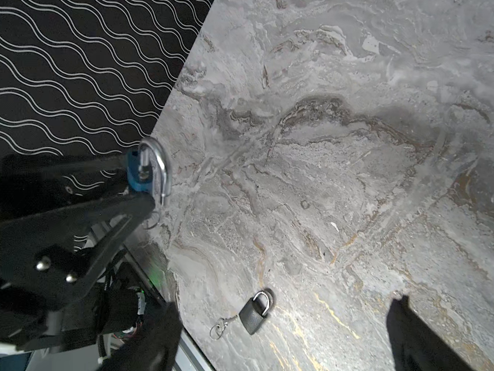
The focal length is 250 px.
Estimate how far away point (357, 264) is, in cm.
28.5
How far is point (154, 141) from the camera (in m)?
0.161
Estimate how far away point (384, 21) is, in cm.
35.2
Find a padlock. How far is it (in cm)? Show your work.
Pixel: (253, 314)
Endpoints: (244, 326), (268, 294)
Apparent size = √((268 − 244)² + (326 − 294)²) = 40 px
True size ≈ 5.0 cm
Distance from the camera = focal length × true size ÷ apparent size = 250 × 5.0 ÷ 40 = 31.2 cm
